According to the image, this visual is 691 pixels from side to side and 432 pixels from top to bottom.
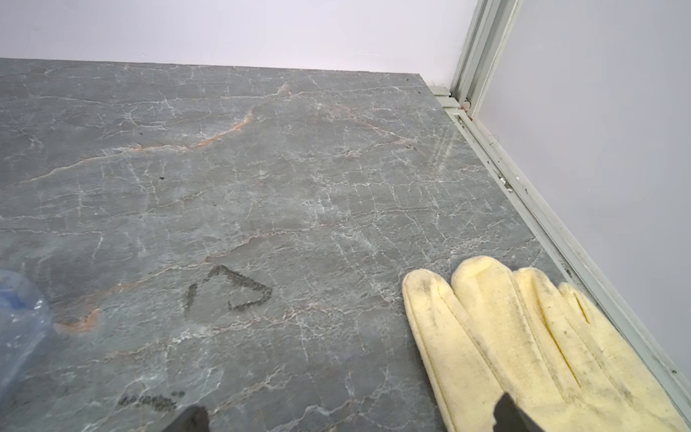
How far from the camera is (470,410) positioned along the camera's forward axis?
16.0cm

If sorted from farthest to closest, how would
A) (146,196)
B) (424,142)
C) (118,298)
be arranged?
(424,142) > (146,196) > (118,298)

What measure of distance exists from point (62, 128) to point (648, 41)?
47.4cm

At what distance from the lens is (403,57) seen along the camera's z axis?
0.445m

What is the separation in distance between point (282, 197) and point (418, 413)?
169 millimetres

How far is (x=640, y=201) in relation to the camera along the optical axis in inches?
10.48

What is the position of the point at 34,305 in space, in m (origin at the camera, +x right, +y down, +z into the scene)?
(-0.169, 0.046, 0.184)

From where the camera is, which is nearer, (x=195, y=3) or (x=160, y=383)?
(x=160, y=383)

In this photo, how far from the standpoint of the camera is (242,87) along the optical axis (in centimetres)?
37.5

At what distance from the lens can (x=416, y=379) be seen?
0.178 meters

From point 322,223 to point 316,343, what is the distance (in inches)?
3.47

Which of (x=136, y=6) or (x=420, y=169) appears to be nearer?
(x=420, y=169)

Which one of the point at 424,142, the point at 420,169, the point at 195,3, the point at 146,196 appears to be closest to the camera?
the point at 146,196

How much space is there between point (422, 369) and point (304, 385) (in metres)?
0.065

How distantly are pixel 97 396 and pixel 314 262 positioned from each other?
5.07 inches

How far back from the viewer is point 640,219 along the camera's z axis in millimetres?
267

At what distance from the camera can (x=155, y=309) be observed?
19.0 centimetres

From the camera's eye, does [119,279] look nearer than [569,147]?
Yes

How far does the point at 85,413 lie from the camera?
0.152 m

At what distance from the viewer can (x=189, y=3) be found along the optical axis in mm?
367

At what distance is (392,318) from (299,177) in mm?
136

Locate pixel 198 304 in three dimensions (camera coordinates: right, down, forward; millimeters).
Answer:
(-85, 48, 195)

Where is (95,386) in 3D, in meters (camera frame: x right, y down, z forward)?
(-0.120, 0.077, 0.160)
